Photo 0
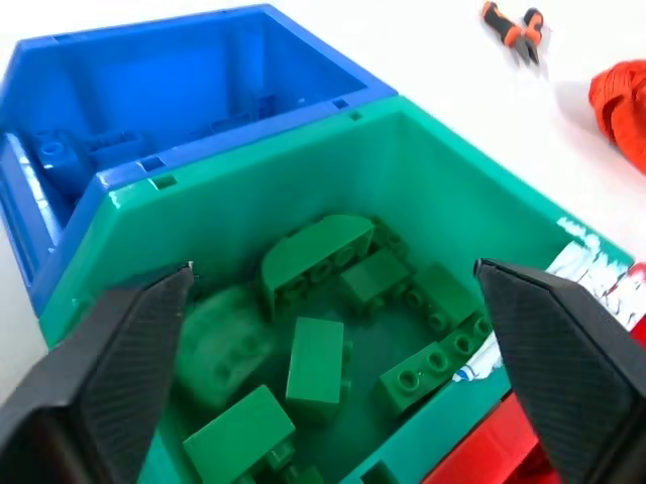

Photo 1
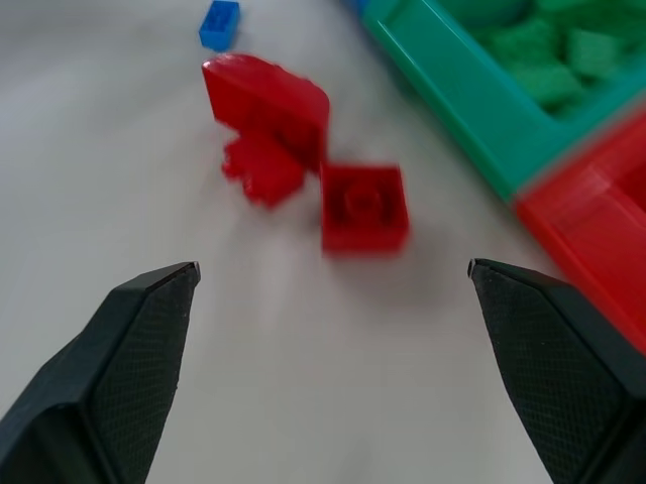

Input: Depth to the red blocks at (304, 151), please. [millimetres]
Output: 177 mm.
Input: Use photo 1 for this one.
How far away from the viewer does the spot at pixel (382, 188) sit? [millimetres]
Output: 162 mm.
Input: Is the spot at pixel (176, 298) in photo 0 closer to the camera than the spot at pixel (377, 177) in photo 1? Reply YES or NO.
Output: YES.
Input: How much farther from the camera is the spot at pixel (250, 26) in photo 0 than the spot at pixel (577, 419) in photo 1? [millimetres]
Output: 181 mm.
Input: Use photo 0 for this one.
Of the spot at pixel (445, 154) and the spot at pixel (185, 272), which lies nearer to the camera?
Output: The spot at pixel (185, 272).
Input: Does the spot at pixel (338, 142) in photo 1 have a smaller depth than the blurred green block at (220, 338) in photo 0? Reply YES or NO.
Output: NO.
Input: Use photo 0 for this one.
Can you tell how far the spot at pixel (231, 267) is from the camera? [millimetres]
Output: 185 mm.
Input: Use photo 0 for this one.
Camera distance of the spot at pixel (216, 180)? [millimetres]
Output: 146 mm.
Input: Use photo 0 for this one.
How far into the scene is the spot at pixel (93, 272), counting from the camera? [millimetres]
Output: 130 mm.
